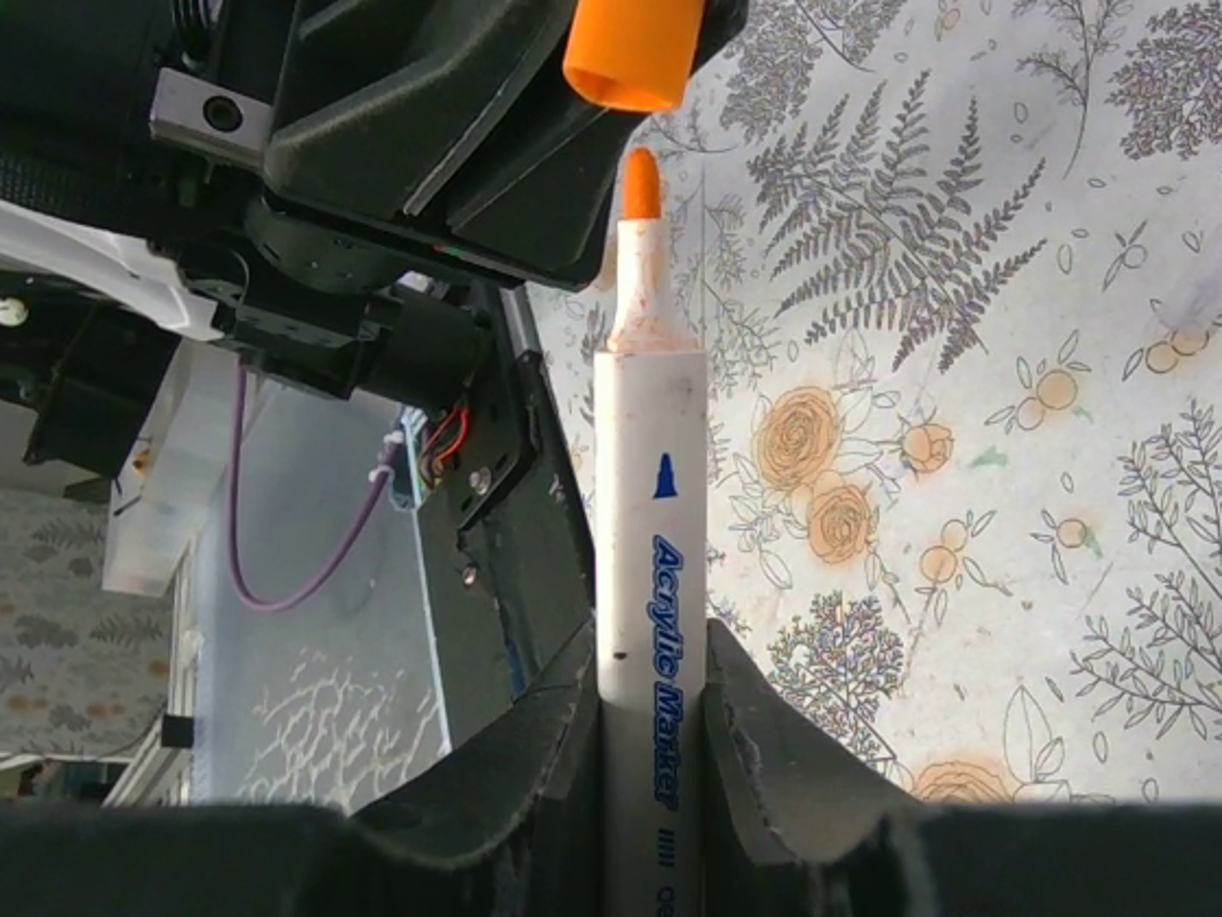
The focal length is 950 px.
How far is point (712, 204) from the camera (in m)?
0.419
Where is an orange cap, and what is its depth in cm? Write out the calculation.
Position in the image: (633, 38)
Edges: (571, 29), (694, 52)
Span in the image = √((694 − 571)² + (52 − 29)²) = 125 px
True span ≈ 1.2 cm
Depth = focal length × true span / span in the image = 950 × 1.2 / 125 = 9.1 cm
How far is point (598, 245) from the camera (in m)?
0.175
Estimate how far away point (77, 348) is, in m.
0.840
